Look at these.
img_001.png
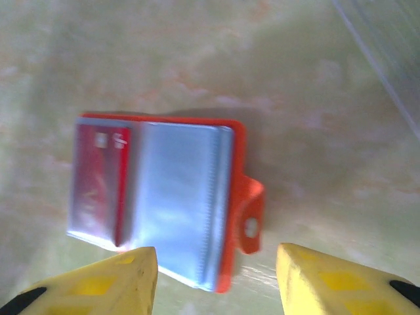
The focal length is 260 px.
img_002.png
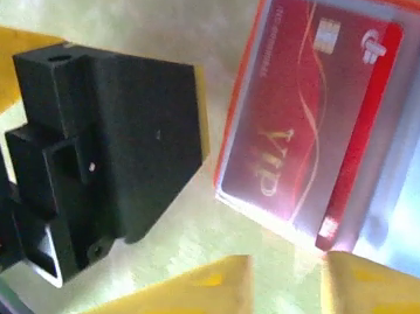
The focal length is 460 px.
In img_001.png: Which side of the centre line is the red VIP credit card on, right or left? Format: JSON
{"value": "left"}

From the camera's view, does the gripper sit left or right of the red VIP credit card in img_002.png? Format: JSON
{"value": "left"}

